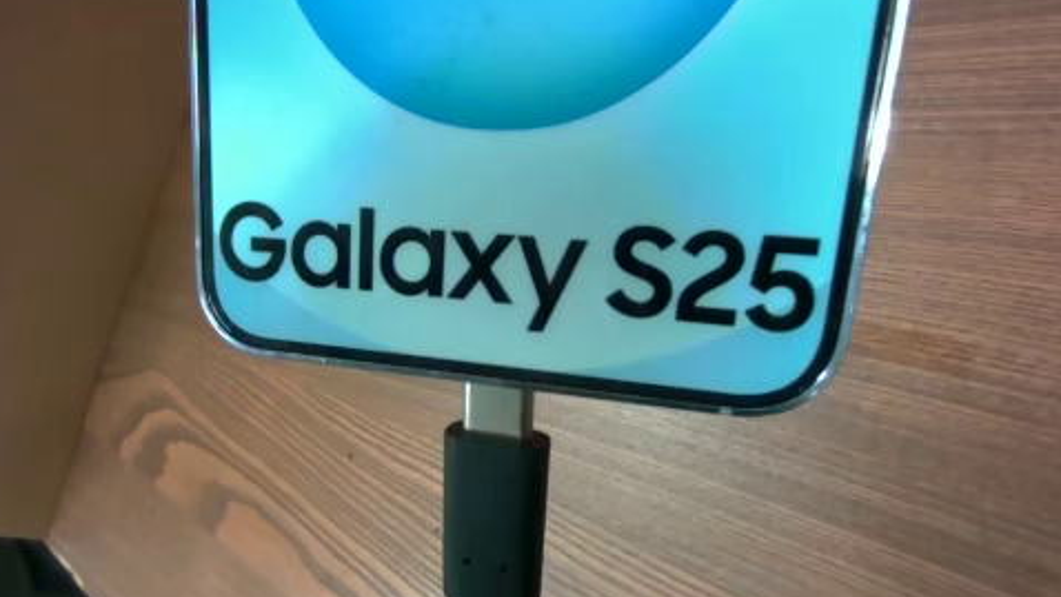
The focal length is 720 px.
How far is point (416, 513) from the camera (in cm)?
46.7
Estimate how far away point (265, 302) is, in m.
0.077
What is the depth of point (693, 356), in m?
0.067
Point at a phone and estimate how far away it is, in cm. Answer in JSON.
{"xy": [538, 176], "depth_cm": 6.8}
